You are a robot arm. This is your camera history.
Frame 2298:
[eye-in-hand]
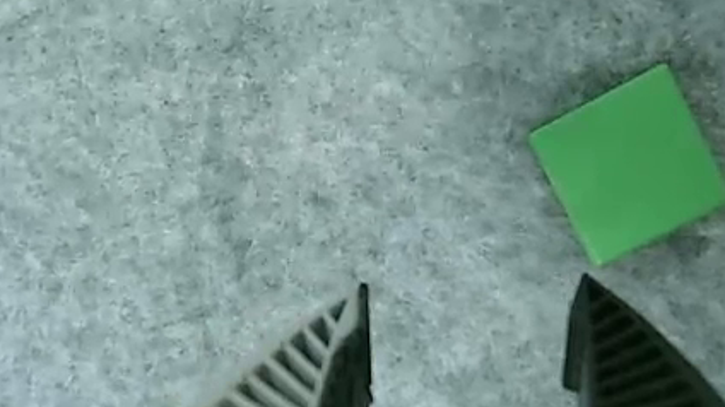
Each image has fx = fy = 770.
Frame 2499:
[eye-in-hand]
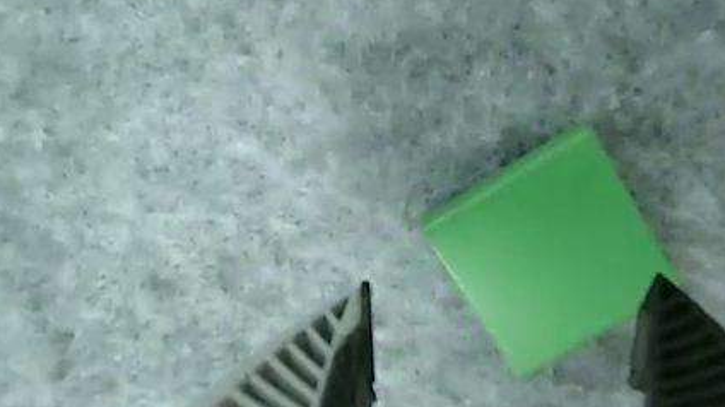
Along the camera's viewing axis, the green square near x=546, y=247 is 5.5in out.
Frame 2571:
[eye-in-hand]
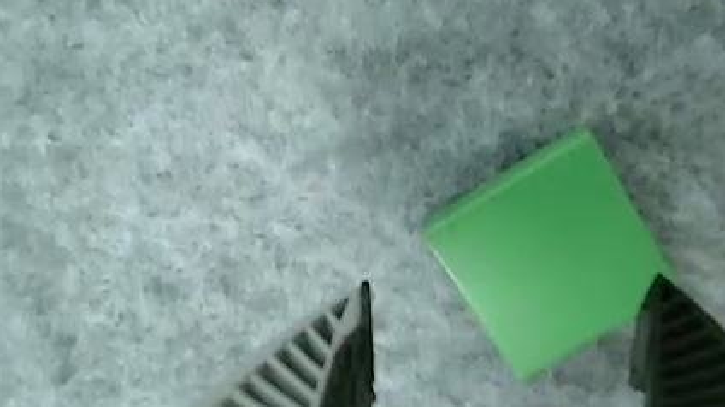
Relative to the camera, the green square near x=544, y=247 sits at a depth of 5.5in.
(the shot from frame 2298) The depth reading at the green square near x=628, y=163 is 7.0in.
